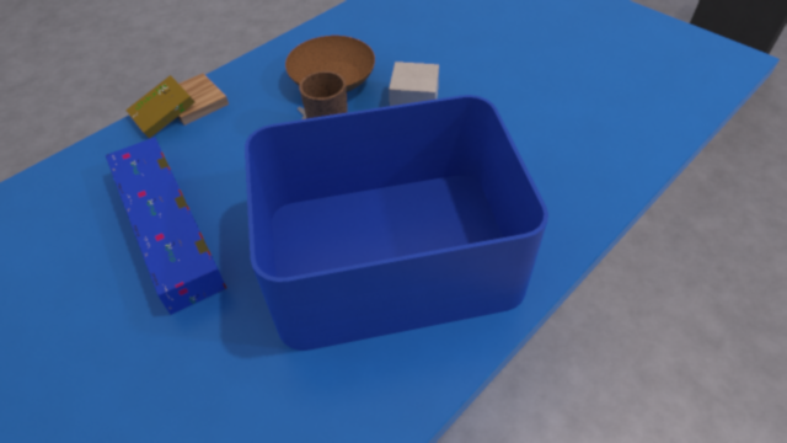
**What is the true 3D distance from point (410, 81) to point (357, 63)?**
5.1 in

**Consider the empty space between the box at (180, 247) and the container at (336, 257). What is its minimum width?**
2.0 in

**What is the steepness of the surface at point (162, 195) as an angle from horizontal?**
0°

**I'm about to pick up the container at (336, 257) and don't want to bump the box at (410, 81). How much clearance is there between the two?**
4.3 in

